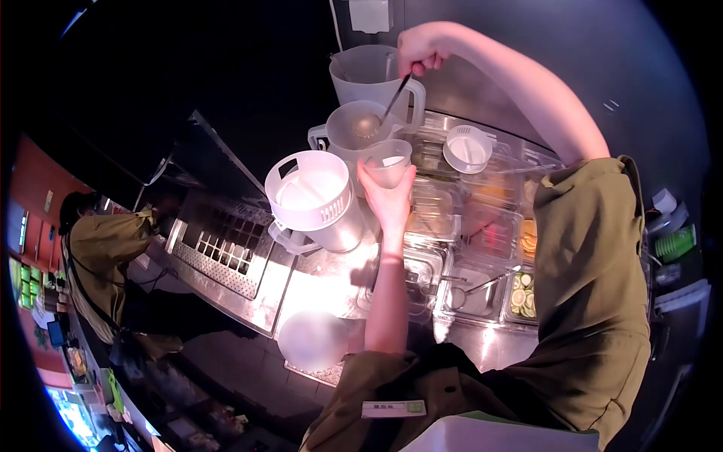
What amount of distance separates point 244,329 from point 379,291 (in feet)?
3.560

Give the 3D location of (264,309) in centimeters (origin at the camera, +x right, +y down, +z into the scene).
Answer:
(-26.4, 21.7, 54.9)

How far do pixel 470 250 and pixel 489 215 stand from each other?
0.390 ft

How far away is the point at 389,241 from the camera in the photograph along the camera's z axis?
350 mm

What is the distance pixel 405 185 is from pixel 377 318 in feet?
0.686

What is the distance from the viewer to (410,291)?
513mm

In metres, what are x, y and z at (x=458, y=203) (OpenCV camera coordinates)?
(0.237, -0.061, 0.553)

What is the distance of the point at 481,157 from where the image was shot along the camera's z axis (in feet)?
1.839

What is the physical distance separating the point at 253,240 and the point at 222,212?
17.9cm

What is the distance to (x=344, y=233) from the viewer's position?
521mm

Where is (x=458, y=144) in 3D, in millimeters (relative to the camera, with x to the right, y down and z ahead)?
(255, -227, 570)

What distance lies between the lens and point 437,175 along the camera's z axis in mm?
666

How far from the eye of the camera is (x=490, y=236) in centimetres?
54.4

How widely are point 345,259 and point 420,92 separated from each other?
1.391 ft

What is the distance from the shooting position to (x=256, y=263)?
23.23 inches

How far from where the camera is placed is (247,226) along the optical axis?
2.064 ft

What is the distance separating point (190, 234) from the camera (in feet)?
2.076
